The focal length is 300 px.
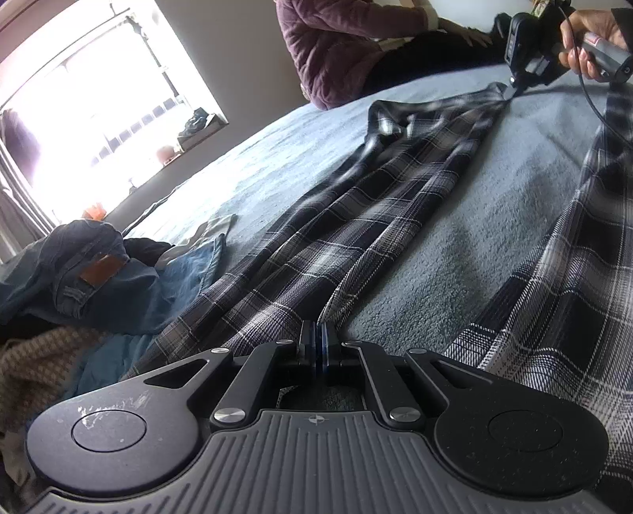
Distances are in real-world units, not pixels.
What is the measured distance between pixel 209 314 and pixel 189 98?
2.624m

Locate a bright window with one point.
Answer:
[87, 110]

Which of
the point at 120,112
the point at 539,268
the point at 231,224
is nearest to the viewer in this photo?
the point at 539,268

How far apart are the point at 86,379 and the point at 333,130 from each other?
58.6 cm

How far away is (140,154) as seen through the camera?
211.7 centimetres

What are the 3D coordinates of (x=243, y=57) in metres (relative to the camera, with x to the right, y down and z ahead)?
(-0.525, -1.441, 1.704)

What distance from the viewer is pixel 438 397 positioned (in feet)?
0.218

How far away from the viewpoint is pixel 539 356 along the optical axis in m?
0.086

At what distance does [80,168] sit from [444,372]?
274.0 centimetres

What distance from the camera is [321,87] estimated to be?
2.789 feet

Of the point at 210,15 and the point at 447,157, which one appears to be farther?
the point at 210,15

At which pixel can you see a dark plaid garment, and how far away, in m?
[356, 206], 0.247 m

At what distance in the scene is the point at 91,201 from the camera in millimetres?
1710

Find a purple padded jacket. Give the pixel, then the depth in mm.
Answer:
[328, 47], 772 mm

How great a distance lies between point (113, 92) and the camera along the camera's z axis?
1.822 m

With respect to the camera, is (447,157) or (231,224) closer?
(447,157)

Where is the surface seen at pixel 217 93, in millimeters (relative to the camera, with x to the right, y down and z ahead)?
(-703, -1161, 1752)

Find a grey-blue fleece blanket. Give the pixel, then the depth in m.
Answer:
[435,257], 0.159 m

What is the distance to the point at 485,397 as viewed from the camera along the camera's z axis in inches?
2.39

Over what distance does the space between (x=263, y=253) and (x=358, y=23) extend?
31.38 inches

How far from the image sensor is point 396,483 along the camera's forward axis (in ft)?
0.133
